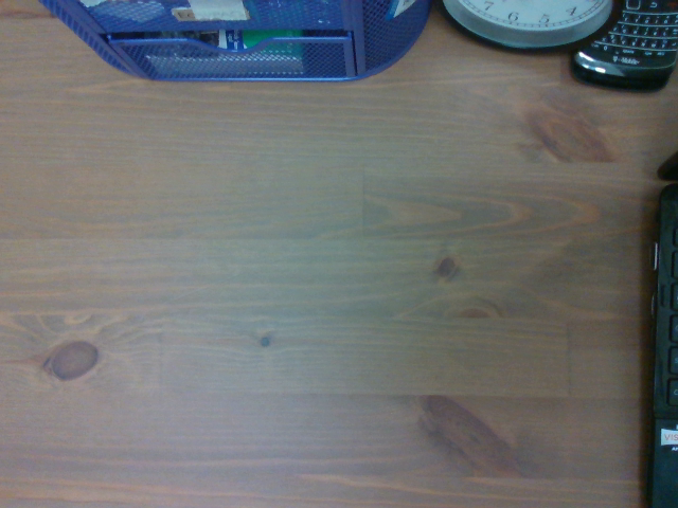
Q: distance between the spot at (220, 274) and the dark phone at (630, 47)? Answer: roughly 0.234 meters
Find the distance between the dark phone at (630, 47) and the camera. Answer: I'd estimate 0.319 meters.
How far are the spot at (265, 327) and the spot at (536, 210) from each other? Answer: Roughly 0.150 meters in a straight line.
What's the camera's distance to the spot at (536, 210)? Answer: Roughly 0.327 meters.
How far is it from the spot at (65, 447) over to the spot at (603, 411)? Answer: Looks like 0.268 meters.
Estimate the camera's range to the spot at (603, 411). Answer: Somewhere near 0.317 meters.
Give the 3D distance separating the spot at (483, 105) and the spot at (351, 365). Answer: Looks like 0.150 meters.
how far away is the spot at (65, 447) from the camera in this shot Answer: Its depth is about 0.327 meters.
